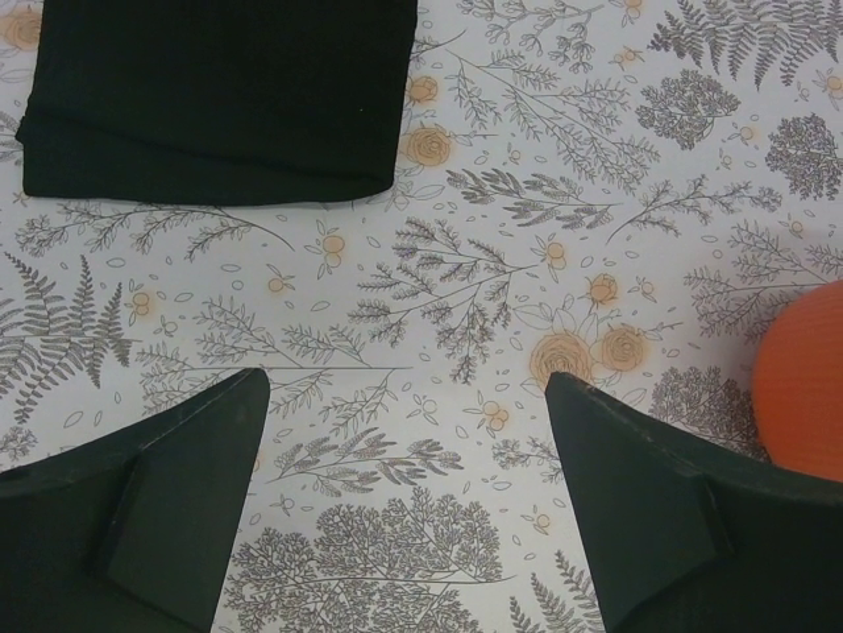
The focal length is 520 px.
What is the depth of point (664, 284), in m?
0.329
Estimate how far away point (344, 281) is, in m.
0.313
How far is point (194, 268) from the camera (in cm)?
30.7
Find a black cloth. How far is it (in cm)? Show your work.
Position in the image: (174, 102)
Opposite edges: (28, 102), (402, 102)
Apparent size = 402 − 28 = 374 px
True size ≈ 21.8 cm
Depth = focal length × true size / apparent size = 520 × 21.8 / 374 = 30.3 cm
